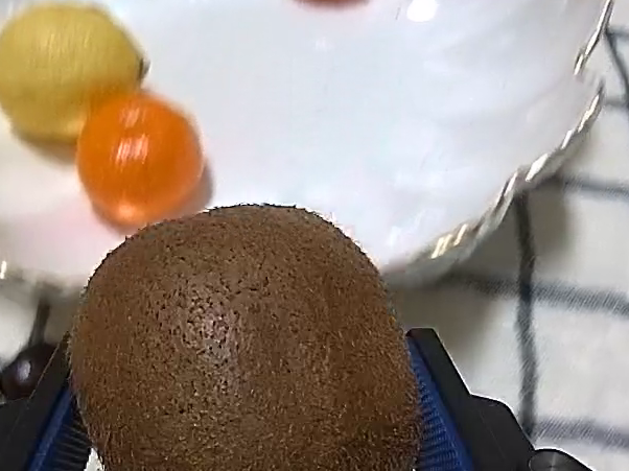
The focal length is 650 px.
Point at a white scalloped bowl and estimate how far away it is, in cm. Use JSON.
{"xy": [403, 111], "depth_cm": 26.4}
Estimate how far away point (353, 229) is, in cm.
22.8
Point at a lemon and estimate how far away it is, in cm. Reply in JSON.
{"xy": [61, 60], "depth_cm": 23.1}
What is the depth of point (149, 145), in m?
0.22
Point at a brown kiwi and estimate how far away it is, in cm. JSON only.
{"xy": [240, 375], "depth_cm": 8.3}
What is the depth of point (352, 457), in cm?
8.0
